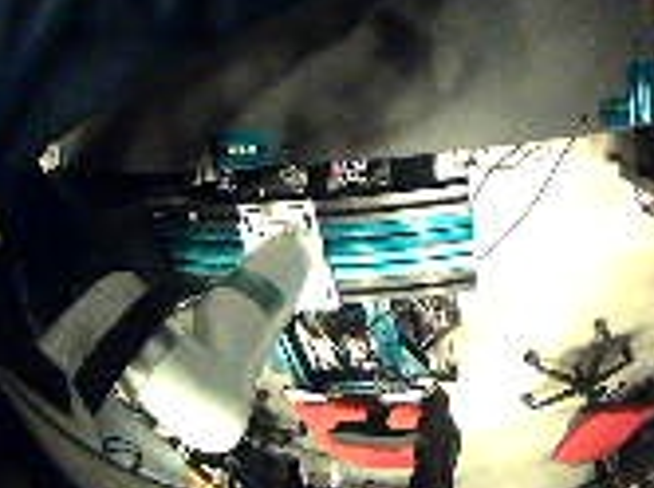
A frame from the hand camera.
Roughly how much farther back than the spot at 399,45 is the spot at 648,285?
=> About 751 millimetres
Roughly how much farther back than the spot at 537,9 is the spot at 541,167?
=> About 681 millimetres
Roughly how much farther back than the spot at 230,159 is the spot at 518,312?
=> About 815 millimetres
